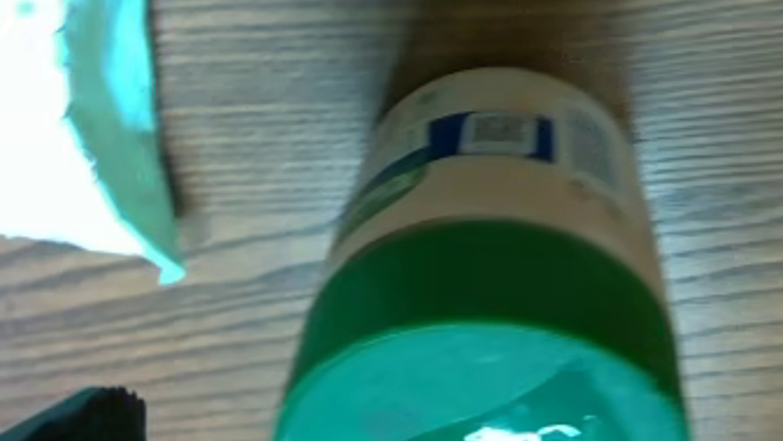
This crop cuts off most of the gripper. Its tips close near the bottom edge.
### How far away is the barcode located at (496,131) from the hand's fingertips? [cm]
~6.1 cm.

